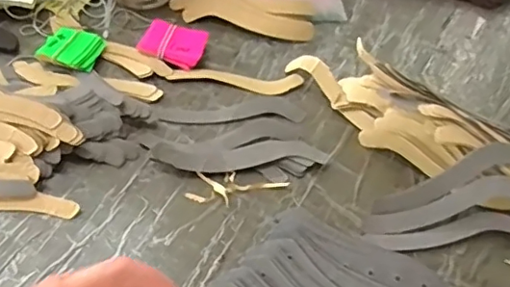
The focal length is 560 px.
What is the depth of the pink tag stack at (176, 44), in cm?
62.7
